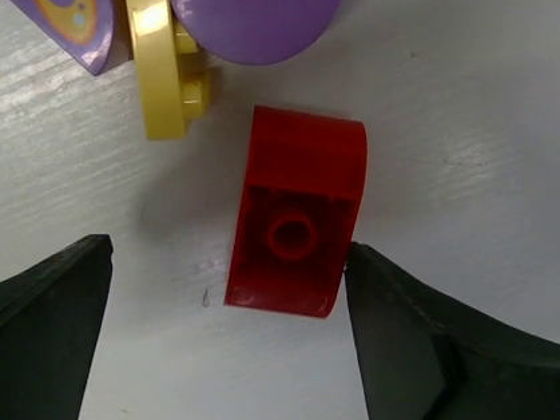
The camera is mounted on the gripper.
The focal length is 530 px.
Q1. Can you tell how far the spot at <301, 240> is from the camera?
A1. The depth is 15 cm.

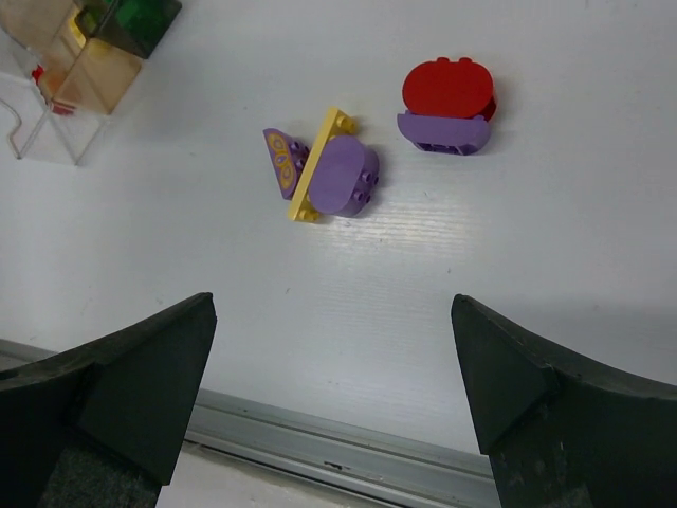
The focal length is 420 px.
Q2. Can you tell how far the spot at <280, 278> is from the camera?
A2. The depth is 38 cm.

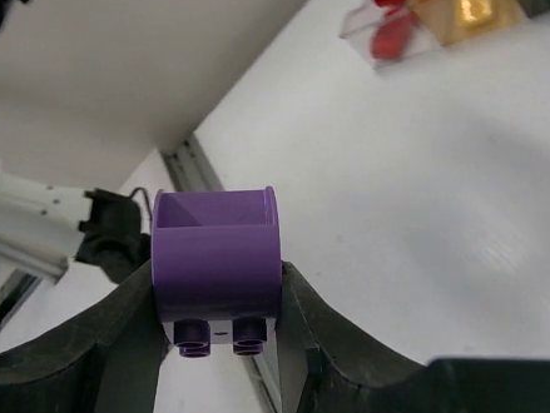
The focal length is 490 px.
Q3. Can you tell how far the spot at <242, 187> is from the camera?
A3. The depth is 64 cm.

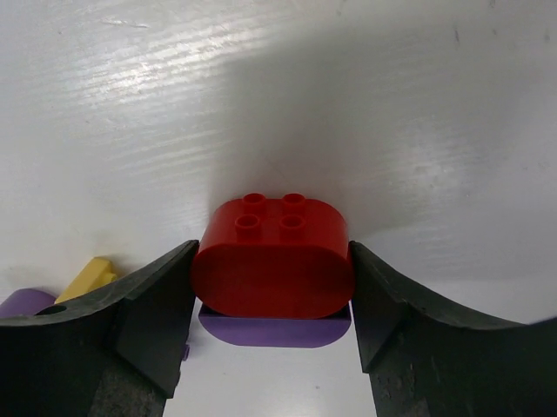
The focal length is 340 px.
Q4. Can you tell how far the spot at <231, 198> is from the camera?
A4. The depth is 15 cm.

